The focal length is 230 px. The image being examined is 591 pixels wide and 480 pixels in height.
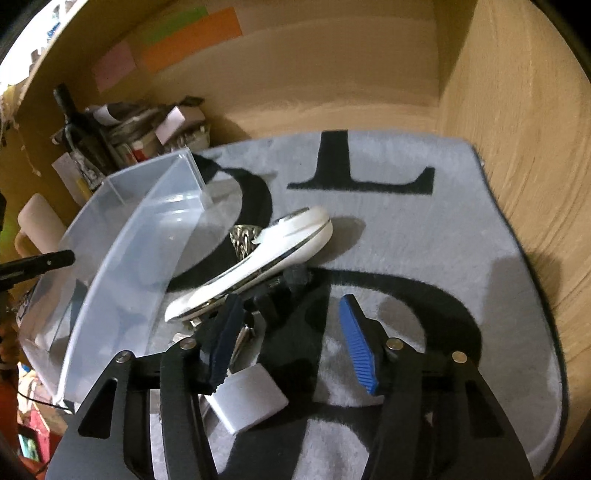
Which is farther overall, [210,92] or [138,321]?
[210,92]

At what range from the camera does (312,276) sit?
181mm

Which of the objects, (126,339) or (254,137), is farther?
(254,137)

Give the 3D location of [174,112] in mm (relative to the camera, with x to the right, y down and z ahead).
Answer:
(-196, -226, 307)

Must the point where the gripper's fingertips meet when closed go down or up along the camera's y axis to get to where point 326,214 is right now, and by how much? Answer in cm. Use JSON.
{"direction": "up", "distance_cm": 6.1}

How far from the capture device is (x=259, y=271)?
164 mm

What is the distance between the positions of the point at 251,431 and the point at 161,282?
0.15 metres

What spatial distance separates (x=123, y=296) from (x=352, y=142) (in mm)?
317

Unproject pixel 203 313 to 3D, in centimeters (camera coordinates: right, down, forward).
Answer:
(-6.4, 5.3, 15.8)

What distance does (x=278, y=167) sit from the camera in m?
0.29

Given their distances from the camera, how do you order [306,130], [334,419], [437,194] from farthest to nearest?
1. [306,130]
2. [437,194]
3. [334,419]

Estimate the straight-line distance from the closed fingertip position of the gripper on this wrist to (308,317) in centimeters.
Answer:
3.7

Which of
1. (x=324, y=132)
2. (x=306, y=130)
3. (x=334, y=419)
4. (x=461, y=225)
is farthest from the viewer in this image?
(x=306, y=130)

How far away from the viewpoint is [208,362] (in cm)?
7.0

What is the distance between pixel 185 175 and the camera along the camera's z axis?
21.3 cm

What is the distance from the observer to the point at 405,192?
21.7 centimetres

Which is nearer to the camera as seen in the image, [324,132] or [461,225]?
[461,225]

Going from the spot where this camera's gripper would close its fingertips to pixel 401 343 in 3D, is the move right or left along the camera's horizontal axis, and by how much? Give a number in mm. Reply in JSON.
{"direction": "right", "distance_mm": 42}

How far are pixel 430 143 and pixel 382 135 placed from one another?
0.228ft

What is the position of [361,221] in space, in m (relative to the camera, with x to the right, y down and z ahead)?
(0.068, -0.021, 0.206)

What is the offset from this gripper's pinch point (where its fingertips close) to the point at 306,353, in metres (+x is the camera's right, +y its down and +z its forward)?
(0.011, 0.038, 0.014)

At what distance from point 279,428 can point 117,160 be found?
475mm

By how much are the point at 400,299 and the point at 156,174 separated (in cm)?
28.7

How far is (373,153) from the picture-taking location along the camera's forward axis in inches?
10.44

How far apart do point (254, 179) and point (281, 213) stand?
81 mm

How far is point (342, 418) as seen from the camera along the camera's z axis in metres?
0.11

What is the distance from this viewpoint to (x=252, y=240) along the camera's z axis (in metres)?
0.19
